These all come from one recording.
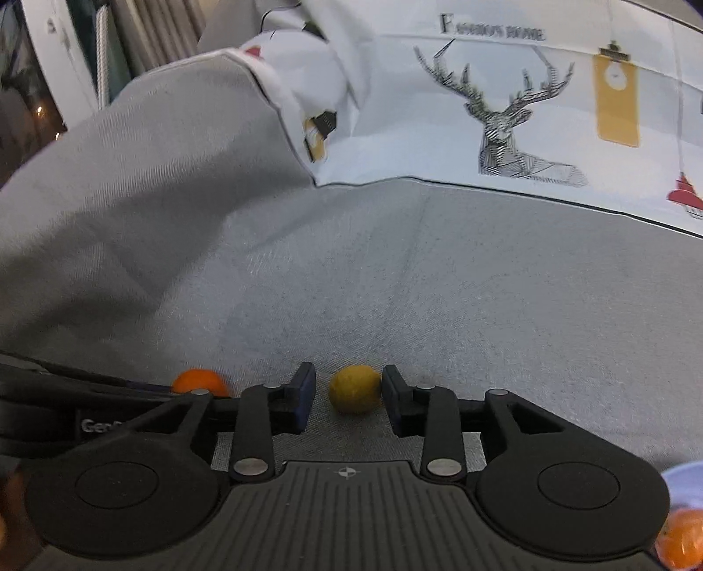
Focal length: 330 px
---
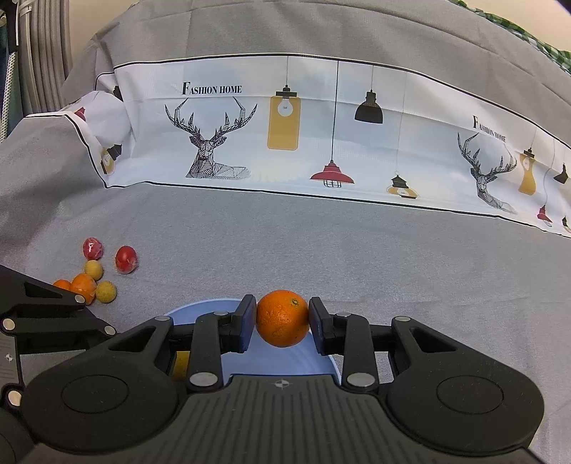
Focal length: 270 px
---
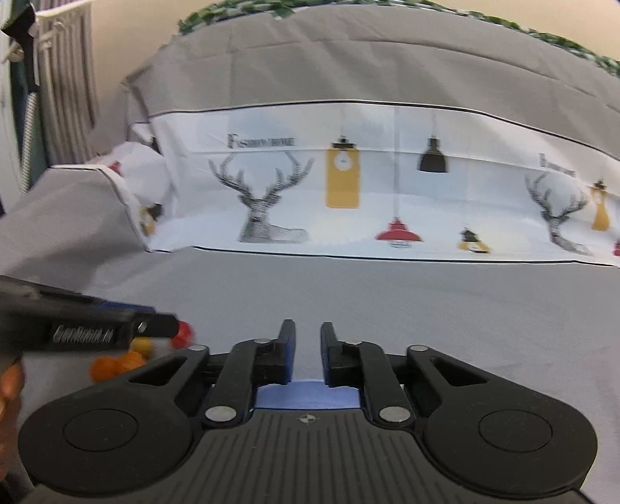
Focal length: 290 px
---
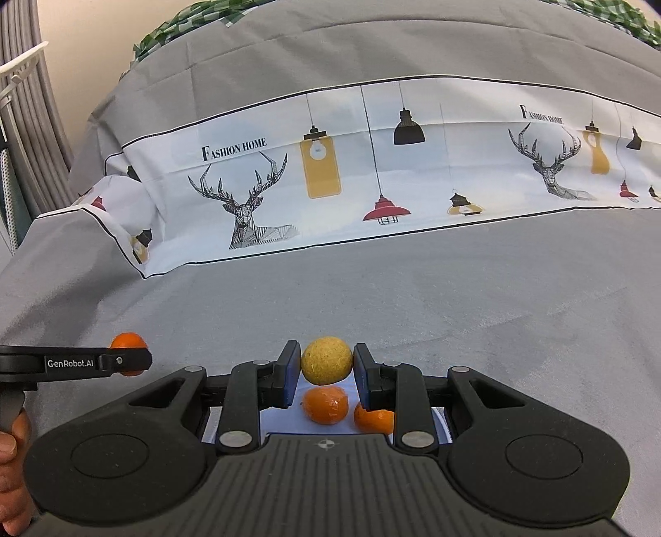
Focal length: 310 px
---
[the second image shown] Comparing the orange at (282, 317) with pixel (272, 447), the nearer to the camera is pixel (272, 447).
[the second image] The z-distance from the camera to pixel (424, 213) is 42 centimeters.
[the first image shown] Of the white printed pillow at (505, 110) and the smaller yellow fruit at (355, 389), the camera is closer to the smaller yellow fruit.
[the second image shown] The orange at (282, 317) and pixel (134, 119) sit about 55 centimeters from each other.
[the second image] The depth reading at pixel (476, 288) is 29 centimeters.
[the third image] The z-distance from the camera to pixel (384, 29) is 42 centimeters.
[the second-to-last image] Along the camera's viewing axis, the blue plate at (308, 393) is 24 centimeters out.
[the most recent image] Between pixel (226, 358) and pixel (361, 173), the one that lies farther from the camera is pixel (361, 173).
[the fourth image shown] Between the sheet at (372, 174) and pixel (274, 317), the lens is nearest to pixel (274, 317).
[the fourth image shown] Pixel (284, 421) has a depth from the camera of 25 centimeters.
